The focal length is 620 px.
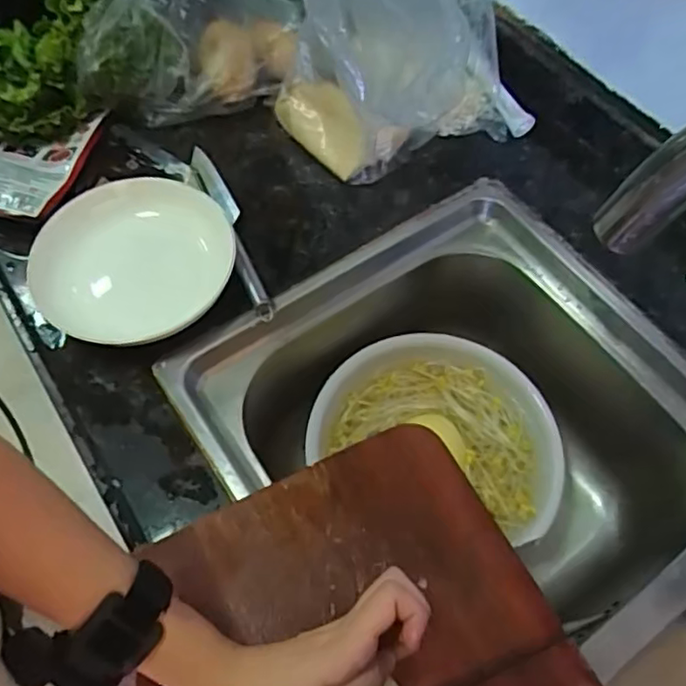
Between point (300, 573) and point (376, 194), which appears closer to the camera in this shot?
point (300, 573)

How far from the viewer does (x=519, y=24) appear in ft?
2.172

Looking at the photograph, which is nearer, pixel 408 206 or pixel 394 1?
pixel 394 1

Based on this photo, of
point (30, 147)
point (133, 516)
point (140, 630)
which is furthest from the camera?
point (30, 147)

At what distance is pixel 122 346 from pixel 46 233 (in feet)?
0.427

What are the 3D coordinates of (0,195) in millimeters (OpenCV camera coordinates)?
(-324, -140, 586)

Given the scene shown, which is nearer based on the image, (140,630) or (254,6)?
(140,630)

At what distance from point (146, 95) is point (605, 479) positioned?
61.5 cm

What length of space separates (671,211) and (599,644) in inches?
14.34

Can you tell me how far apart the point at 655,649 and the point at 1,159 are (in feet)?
2.606

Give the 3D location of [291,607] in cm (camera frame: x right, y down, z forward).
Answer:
(-3.4, 17.8, 41.6)

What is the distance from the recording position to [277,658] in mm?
336

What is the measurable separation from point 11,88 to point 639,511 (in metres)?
0.736

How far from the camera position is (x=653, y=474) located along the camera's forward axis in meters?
0.609

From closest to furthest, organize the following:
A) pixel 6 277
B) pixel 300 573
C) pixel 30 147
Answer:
pixel 300 573 < pixel 6 277 < pixel 30 147

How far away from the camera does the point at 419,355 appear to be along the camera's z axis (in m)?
0.669

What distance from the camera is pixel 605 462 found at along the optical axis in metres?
0.640

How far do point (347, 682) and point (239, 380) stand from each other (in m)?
0.276

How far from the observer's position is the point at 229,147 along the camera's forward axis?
0.642 metres

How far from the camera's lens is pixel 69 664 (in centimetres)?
32.8

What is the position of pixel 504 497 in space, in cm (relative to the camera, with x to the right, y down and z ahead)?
(16.0, 15.4, 61.4)

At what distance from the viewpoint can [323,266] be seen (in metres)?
0.575

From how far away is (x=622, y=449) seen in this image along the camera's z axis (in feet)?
2.054
